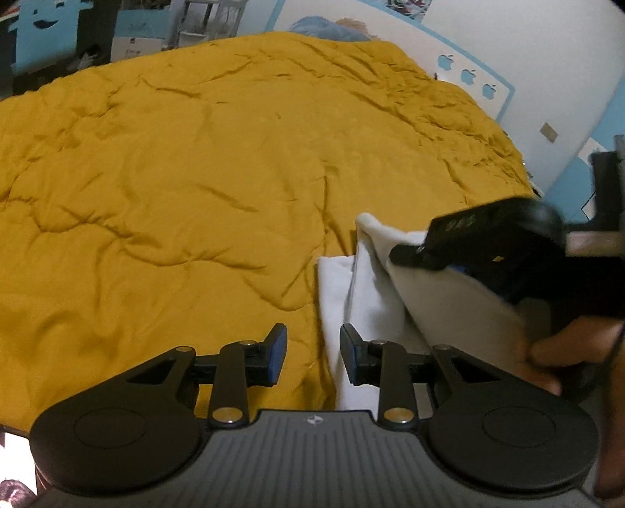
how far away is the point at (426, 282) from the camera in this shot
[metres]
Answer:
~0.207 m
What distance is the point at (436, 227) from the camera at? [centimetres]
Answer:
~18.6 cm
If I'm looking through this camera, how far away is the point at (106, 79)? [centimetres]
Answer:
~33.7 cm
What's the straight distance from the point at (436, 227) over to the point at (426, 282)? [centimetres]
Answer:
~4.5 cm
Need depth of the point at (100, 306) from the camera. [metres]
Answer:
~0.149 m
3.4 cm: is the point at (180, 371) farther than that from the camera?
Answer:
yes
